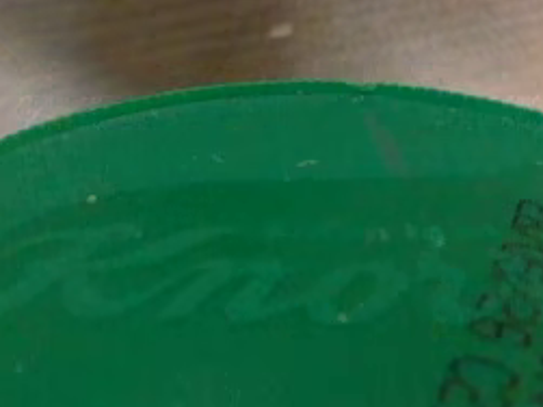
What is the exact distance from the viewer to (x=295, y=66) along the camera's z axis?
166 millimetres

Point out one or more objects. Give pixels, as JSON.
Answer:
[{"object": "tub", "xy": [316, 349]}]

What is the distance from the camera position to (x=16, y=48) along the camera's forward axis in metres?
0.159

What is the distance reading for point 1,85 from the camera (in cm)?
16.1

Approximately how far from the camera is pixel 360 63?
6.58 inches

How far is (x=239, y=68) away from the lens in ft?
0.540

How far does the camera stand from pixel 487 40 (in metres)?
0.168

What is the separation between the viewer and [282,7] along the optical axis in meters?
0.162

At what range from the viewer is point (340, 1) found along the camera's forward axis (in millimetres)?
162
